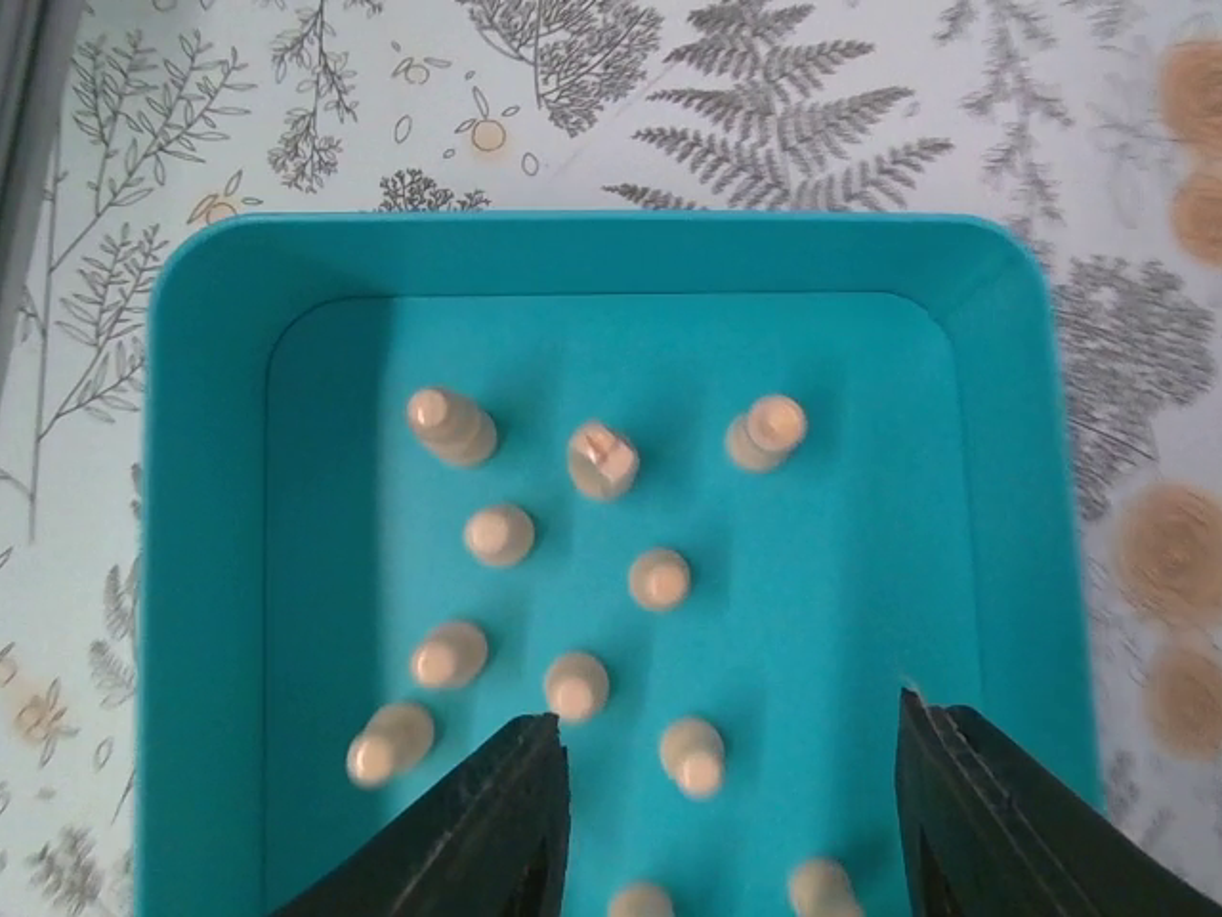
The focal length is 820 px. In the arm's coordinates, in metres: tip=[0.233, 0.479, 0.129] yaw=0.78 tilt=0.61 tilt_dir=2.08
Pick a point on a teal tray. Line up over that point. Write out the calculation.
Teal tray: at (883, 558)
Where the gripper would land: (671, 664)
Error right in the picture ≈ 0.058 m
Error up in the picture ≈ 0.027 m
Picture right, in the arm's axes = (cos(yaw), sin(yaw)) = (cos(0.78), sin(0.78)) = (0.711, 0.703)
Picture up, in the arm's axes = (-sin(yaw), cos(yaw)) = (-0.703, 0.711)
Move = error right × picture right + error up × picture up = 0.058 × (0.711, 0.703) + 0.027 × (-0.703, 0.711) = (0.022, 0.060) m
Goal = tip + move = (0.233, 0.479) + (0.022, 0.060) = (0.255, 0.539) m
Length of the move = √(0.022² + 0.060²) = 0.064 m
Lined up before the move (within 0.02 m)? 0.064 ≥ 0.02, so no
